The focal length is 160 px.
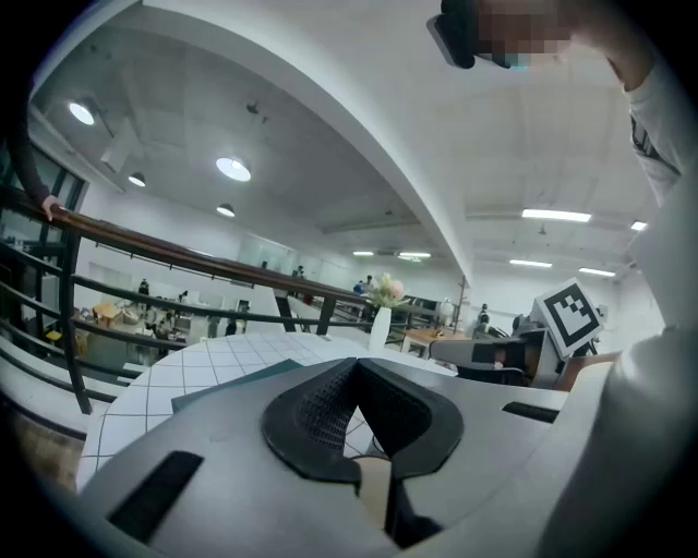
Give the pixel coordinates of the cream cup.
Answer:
[374, 484]

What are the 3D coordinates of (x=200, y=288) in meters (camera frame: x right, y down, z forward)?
(-4.738, 0.316, 4.010)

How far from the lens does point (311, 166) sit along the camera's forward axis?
2948mm

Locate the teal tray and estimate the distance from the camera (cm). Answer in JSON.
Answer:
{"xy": [235, 381], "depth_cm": 19.0}

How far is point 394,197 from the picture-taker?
342.0 cm

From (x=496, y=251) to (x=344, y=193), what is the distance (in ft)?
16.21

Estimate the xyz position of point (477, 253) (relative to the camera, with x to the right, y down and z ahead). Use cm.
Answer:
(421.9, -84.6, 484.8)

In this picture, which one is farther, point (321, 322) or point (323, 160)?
point (323, 160)

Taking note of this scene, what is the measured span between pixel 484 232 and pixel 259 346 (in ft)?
17.01

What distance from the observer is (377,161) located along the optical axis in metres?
1.25

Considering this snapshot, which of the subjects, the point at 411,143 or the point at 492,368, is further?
the point at 411,143

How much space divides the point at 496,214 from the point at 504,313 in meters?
3.35

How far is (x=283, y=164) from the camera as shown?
9.697 ft

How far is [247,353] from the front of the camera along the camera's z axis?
0.39 metres

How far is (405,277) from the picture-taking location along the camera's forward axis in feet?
20.37

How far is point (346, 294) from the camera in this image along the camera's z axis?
1073mm

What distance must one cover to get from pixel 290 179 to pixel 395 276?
15.646ft

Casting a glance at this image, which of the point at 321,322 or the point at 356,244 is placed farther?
the point at 356,244

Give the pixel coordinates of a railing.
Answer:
(164, 271)

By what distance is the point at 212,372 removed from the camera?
255mm
